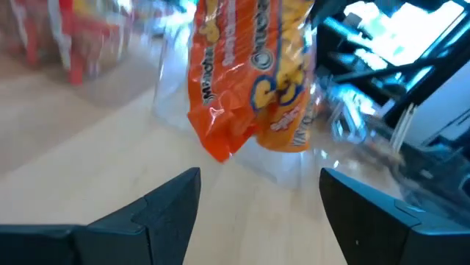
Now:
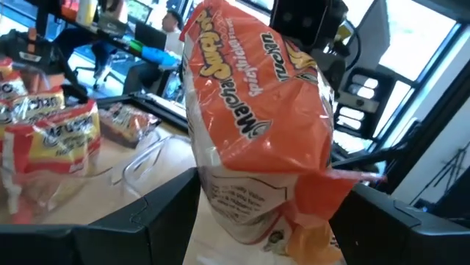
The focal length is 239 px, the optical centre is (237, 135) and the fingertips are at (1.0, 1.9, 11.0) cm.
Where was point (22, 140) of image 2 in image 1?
out of view
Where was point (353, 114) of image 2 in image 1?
out of view
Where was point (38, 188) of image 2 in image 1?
[86, 46]
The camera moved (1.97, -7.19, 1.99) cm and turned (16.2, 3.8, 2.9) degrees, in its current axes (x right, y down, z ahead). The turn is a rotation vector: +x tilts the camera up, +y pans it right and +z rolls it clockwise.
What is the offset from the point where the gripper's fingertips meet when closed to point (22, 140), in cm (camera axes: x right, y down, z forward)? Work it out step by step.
In image 1: out of view, so can't triangulate
Depth ≈ 23.0 cm
Right of the camera ≈ -21.0 cm
Down from the camera ≈ 0.6 cm
From the fingertips = (right, down, depth) − fingertips = (-21.0, 0.6, 23.0) − (1.0, 1.9, 11.0) = (-22.0, -1.3, 12.0) cm
If I closed now, would that point be between the fingertips? no
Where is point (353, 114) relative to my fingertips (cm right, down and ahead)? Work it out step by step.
In image 1: out of view, so can't triangulate
Depth ≈ 20.7 cm
Right of the camera ≈ 10.2 cm
Down from the camera ≈ -1.8 cm
From the fingertips = (right, down, depth) − fingertips = (10.2, -1.8, 20.7) − (1.0, 1.9, 11.0) = (9.2, -3.7, 9.7) cm
If I closed now, would that point be between the fingertips? no
